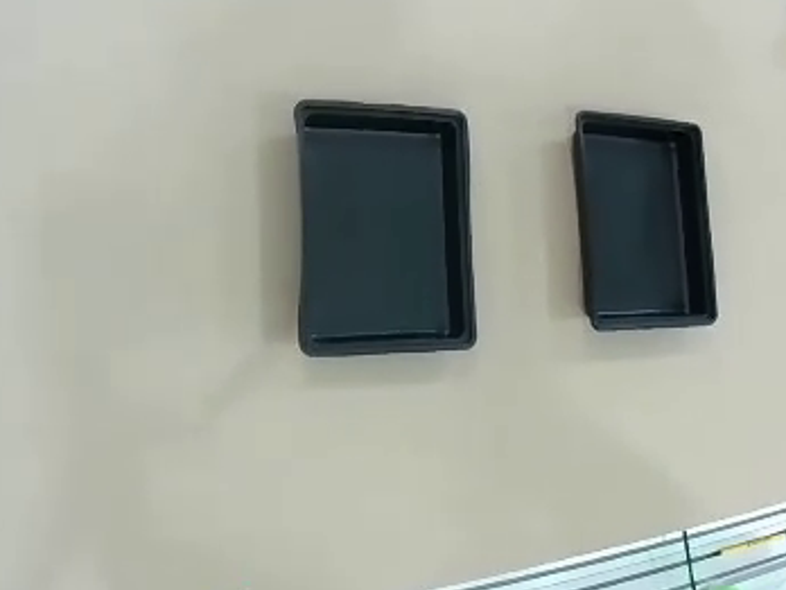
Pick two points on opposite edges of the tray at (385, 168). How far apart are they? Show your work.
Physical size ≈ 12.8 cm
Opposite edges: (303, 229), (468, 226)
Apparent size = √((468 − 303)² + (229 − 226)²) = 165 px
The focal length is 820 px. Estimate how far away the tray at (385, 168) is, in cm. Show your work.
Distance = focal length × physical size ÷ apparent size = 820 × 12.8 ÷ 165 = 63.6 cm
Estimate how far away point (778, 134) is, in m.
0.800
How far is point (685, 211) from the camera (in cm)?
73.9
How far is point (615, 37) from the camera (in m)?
0.719
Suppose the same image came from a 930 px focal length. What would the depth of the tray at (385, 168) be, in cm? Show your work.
Distance = focal length × physical size ÷ apparent size = 930 × 12.8 ÷ 165 = 72.1 cm
